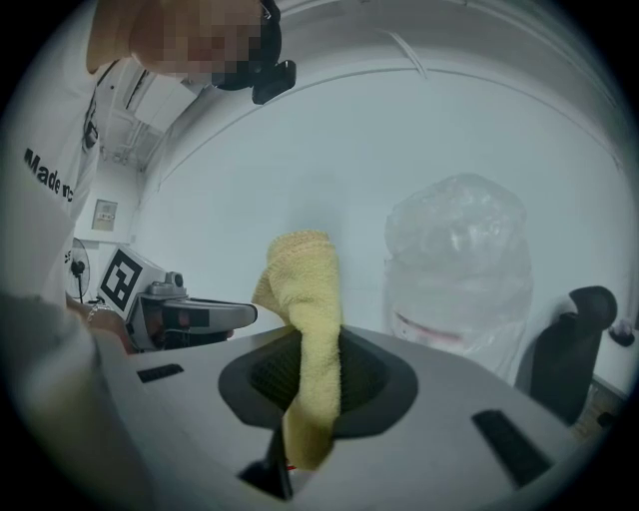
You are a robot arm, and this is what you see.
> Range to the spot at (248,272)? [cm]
57.5 centimetres
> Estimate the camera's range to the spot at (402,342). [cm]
7.4 centimetres
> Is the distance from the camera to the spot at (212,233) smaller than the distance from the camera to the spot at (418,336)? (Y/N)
N
